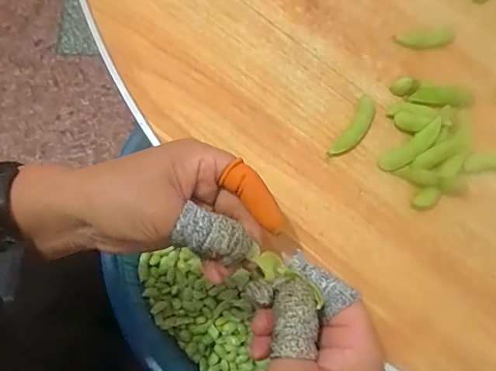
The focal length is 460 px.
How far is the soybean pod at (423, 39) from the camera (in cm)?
35.1
